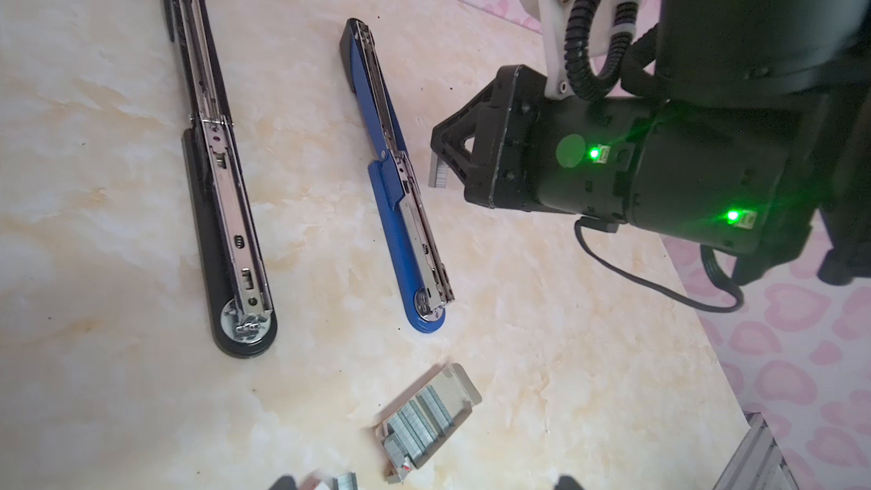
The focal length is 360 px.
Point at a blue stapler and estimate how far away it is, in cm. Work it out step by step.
Position in the image: (423, 284)
Edge pixels: (344, 32), (437, 328)
Apparent span = √((437 - 344)² + (328 - 32)²) = 310 px
Physical span ≈ 28.0 cm
Depth = focal length · physical span / apparent span = 360 · 28.0 / 310 = 32.5 cm
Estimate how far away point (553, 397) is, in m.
0.361
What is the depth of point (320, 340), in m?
0.257
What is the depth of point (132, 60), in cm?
25.2
